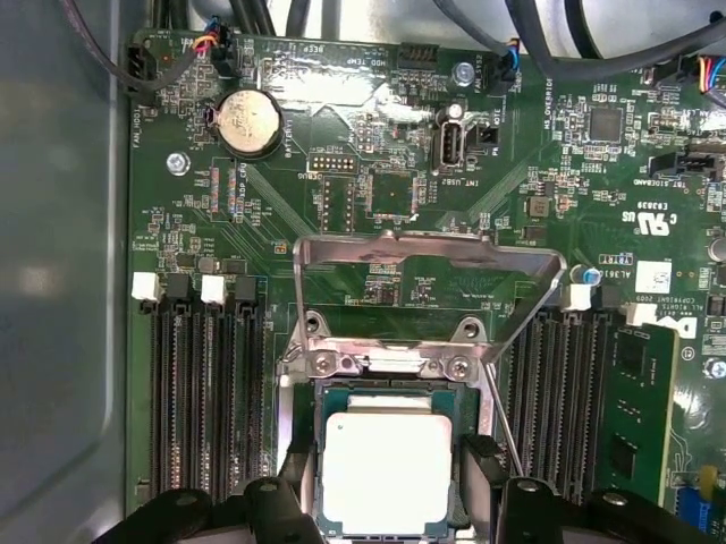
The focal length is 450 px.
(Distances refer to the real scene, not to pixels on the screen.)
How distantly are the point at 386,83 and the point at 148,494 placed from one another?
0.166m

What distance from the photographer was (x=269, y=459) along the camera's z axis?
159mm

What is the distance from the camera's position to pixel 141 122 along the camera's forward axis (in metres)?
0.150

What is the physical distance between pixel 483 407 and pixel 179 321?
0.110 m

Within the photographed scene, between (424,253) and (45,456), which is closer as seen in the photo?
(45,456)

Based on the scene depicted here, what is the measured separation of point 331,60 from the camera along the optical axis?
152 mm

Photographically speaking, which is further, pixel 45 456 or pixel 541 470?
pixel 541 470

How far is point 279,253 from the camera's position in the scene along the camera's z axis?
155 millimetres

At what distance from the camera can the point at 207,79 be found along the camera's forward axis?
0.493 ft

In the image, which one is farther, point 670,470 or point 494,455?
point 670,470

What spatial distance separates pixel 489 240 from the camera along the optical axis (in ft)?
0.519

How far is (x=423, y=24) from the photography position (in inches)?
6.53

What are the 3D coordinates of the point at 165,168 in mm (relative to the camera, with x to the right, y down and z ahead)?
(-66, -37, 151)

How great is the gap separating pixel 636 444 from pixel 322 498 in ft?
0.342

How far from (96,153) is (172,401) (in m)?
0.085

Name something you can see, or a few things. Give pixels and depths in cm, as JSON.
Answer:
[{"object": "socket", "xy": [386, 364], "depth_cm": 15.4}, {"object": "green motherboard", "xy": [339, 149], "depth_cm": 15.4}]

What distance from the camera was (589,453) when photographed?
16.3cm

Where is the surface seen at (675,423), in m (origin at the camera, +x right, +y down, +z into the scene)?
(0.118, 0.055, 0.167)
